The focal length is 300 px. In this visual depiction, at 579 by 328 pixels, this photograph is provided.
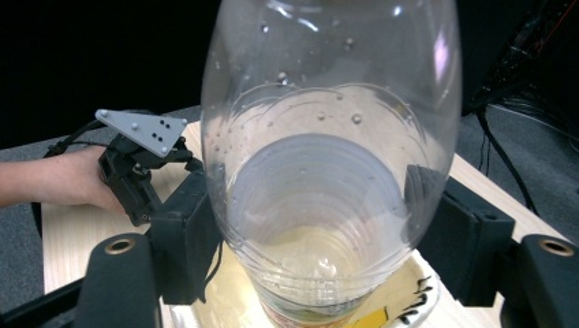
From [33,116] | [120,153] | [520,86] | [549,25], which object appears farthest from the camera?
[520,86]

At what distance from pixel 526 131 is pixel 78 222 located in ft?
6.390

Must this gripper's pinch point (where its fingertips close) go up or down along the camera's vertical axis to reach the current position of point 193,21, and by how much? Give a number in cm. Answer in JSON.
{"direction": "up", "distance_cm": 31.6}

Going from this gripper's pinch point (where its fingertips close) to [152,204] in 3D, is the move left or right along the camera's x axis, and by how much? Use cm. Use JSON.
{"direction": "left", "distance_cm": 16.0}

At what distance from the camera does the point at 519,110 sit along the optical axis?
1.707 metres

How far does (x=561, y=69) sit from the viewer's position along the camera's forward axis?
1.583m

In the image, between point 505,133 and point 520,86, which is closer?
point 505,133

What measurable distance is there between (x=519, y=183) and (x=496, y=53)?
60.9 centimetres

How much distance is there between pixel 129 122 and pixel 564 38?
2146 millimetres

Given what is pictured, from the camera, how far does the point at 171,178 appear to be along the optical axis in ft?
1.405

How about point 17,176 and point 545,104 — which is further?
point 545,104

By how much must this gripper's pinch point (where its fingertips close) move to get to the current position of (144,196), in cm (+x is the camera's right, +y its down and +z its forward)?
(-16.9, 2.9, 21.4)

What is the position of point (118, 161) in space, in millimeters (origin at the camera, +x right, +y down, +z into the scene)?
(-181, -2, 312)

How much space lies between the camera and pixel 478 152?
1.428 meters

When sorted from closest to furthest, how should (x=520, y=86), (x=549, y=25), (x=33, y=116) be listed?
(x=33, y=116)
(x=549, y=25)
(x=520, y=86)

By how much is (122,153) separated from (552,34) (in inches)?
84.90

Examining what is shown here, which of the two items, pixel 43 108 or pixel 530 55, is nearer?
pixel 43 108

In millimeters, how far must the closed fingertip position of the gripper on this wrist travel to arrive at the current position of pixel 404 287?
141

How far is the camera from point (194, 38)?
665 mm

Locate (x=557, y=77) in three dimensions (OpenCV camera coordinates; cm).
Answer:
(146.6, -47.2, 160.9)

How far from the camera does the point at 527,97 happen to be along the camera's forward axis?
5.946 ft

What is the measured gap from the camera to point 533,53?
1.655 m

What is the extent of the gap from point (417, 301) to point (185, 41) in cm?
66.9

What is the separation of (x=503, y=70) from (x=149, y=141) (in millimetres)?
1902

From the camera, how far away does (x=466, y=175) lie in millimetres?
470

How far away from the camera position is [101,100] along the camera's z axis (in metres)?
0.620

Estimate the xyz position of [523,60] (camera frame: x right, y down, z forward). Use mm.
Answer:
(1339, -587, 1681)
